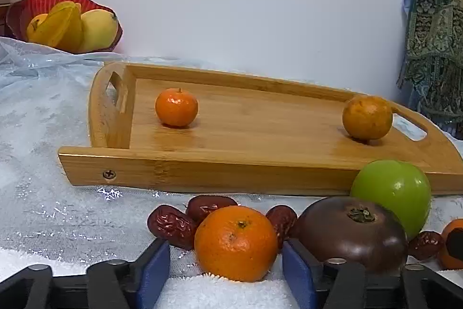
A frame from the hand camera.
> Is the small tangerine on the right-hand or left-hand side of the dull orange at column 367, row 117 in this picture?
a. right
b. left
b
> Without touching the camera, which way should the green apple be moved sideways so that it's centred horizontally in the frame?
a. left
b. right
a
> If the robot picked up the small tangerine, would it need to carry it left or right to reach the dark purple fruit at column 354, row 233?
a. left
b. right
b
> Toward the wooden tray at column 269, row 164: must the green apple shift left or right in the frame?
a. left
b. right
a
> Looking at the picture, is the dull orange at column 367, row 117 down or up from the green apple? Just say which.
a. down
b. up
b
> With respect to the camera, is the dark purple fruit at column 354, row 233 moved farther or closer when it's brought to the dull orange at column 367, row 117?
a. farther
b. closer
a
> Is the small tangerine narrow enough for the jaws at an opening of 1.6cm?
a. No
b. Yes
a
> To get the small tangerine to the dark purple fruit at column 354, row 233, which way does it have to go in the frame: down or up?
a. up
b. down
b
